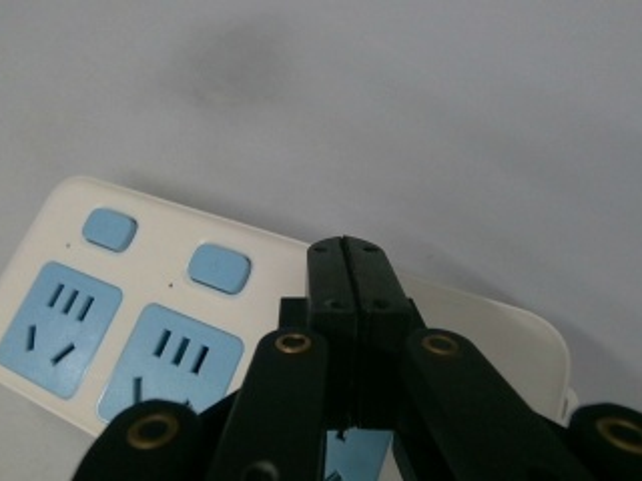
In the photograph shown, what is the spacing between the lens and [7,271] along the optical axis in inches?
5.47

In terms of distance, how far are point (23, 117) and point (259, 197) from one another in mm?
139

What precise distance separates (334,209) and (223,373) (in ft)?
0.230

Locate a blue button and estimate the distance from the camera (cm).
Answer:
(219, 267), 12.4 cm

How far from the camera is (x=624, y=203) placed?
0.453 feet

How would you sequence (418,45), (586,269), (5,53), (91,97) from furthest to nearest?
(5,53)
(91,97)
(418,45)
(586,269)

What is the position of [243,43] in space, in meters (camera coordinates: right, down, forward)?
(-0.035, -0.089, 0.194)

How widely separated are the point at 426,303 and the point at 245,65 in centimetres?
13.5

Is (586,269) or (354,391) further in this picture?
(586,269)

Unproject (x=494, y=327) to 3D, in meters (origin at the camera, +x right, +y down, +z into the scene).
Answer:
(0.042, 0.021, 0.107)

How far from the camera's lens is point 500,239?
0.141 metres

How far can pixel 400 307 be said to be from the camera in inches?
2.95

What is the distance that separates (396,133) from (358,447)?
0.113 metres

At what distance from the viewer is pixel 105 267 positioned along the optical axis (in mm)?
132

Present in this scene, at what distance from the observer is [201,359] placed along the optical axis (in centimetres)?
11.6

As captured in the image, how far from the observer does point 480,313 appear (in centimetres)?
10.9

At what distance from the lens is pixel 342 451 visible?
0.089m

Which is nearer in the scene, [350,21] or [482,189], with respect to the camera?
[482,189]
